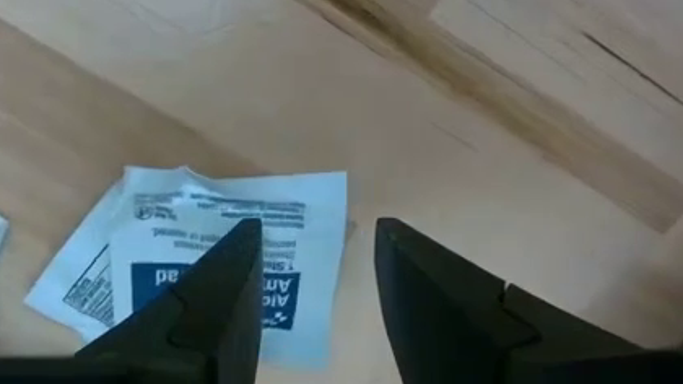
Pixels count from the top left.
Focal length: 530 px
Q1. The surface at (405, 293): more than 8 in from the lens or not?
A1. Nope.

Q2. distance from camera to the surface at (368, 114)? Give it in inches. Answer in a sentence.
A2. Along the camera's viewing axis, the surface at (368, 114) is 4.3 in out.

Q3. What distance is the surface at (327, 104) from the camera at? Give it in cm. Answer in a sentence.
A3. The depth of the surface at (327, 104) is 10.9 cm.

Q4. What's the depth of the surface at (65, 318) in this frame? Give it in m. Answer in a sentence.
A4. The range from the camera to the surface at (65, 318) is 0.127 m.

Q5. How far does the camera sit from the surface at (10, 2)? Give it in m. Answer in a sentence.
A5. The surface at (10, 2) is at a depth of 0.096 m.

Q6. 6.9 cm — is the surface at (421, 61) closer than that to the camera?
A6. Nope.

